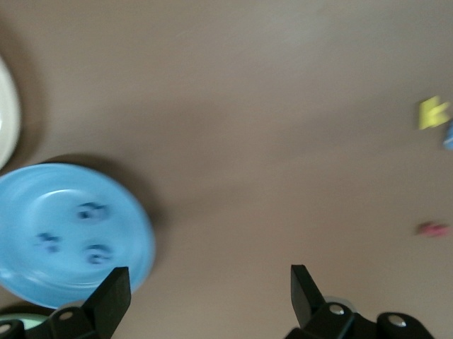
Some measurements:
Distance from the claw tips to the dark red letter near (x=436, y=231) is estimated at 37 centimetres.
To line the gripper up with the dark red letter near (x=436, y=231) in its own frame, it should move 30 centimetres right and 5 centimetres down.
